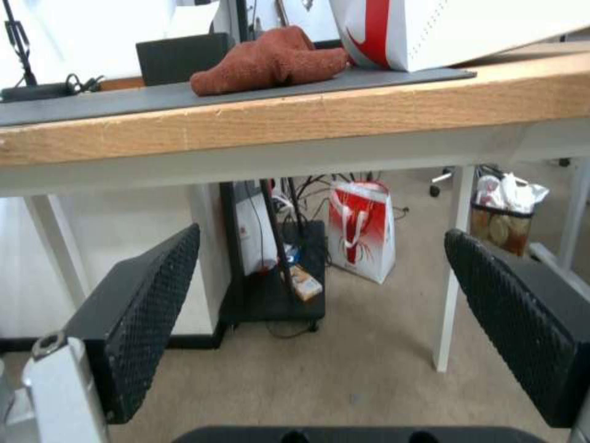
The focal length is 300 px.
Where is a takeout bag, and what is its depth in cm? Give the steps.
Location: (361, 229)
Edges: (328, 232), (394, 232)
Apparent size = 394 - 328 = 66 px
Actual size ≈ 32.7 cm
Distance from the camera = focal length · actual size / apparent size = 300 · 32.7 / 66 = 148.6 cm
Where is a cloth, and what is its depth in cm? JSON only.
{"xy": [283, 57], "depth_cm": 26.5}
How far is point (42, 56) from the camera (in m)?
0.903
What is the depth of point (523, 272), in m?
0.088
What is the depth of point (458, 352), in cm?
105.3
